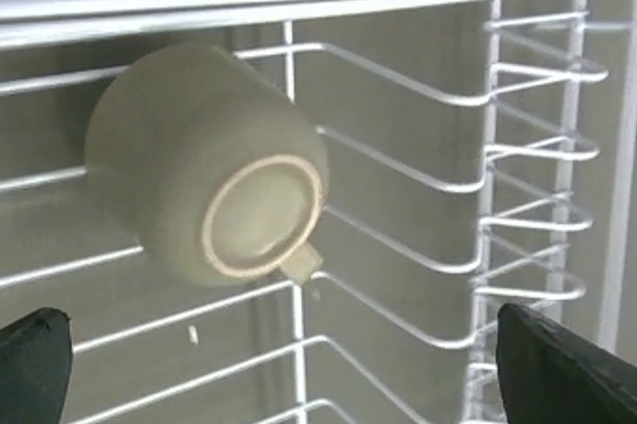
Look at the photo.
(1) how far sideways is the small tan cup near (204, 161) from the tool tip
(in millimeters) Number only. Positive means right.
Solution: -20
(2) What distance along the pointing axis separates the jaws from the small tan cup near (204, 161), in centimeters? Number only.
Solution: 5.7
